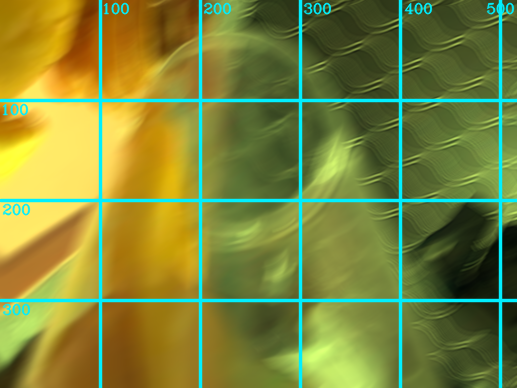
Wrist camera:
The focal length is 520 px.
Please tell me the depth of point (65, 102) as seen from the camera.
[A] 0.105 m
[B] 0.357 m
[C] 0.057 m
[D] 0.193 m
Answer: D
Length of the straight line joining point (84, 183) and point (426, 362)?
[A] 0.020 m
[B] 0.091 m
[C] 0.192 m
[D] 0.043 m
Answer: C
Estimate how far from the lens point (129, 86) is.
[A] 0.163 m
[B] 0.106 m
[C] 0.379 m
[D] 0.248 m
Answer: A
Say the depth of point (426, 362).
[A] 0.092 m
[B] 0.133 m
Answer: A
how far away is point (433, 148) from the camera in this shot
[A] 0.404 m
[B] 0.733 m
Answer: B
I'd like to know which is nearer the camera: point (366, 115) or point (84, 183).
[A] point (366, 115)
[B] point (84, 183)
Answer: B
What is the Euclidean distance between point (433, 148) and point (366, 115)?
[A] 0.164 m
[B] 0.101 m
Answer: B
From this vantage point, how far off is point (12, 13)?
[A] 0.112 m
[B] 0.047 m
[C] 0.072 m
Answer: A
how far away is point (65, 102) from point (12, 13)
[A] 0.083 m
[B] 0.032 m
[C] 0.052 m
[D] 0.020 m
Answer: A
